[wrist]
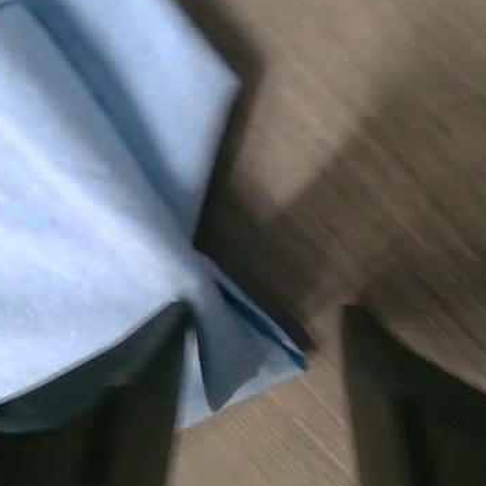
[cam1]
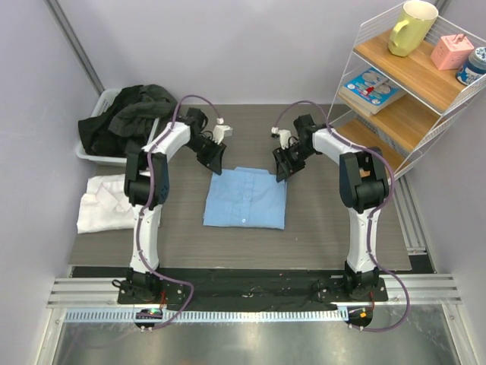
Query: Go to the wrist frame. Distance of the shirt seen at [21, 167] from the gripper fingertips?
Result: Approximately 8.3 cm
